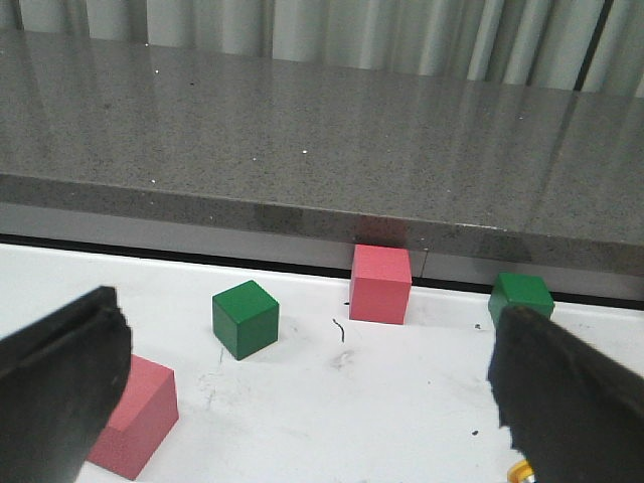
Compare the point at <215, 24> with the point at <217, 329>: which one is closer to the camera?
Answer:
the point at <217, 329>
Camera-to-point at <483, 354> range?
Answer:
51.6 centimetres
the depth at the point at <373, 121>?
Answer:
80.8 centimetres
